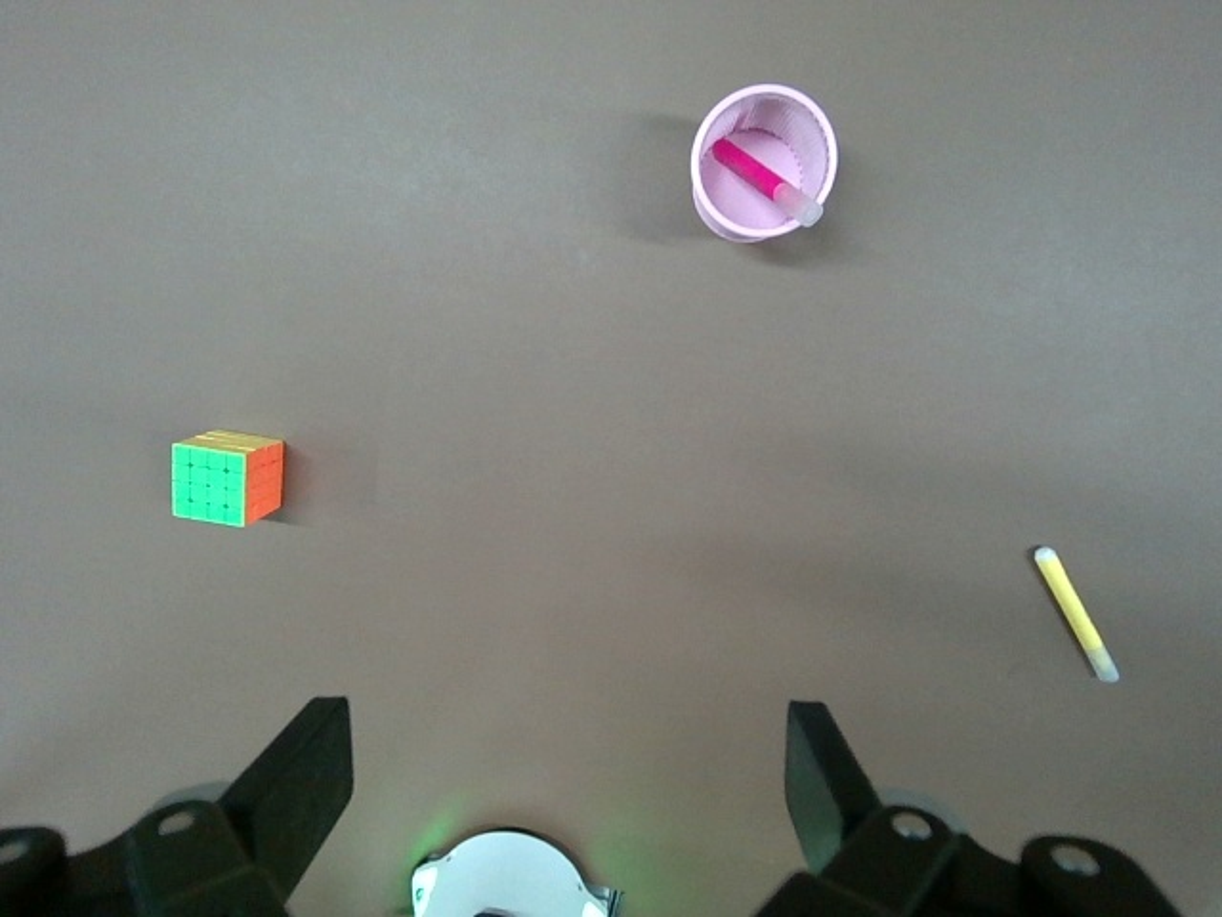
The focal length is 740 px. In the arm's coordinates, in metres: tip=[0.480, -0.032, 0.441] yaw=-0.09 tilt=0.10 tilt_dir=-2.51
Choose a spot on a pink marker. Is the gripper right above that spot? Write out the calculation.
Pink marker: at (795, 205)
Where the gripper would land: (646, 457)
Error right in the picture ~ 0.099 m
Error up in the picture ~ 0.173 m
Picture right, in the arm's axes = (cos(yaw), sin(yaw)) = (cos(-0.09), sin(-0.09)) = (0.996, -0.090)
Picture up, in the arm's axes = (-sin(yaw), cos(yaw)) = (0.090, 0.996)
Move = error right * picture right + error up * picture up = 0.099 * (0.996, -0.090) + 0.173 * (0.090, 0.996) = (0.114, 0.163) m
New position = tip + move = (0.480, -0.032) + (0.114, 0.163) = (0.594, 0.131) m
Length of the move = sqrt(0.114**2 + 0.163**2) = 0.199 m
Lined up (within 0.02 m)? 0.199 >= 0.02, so no
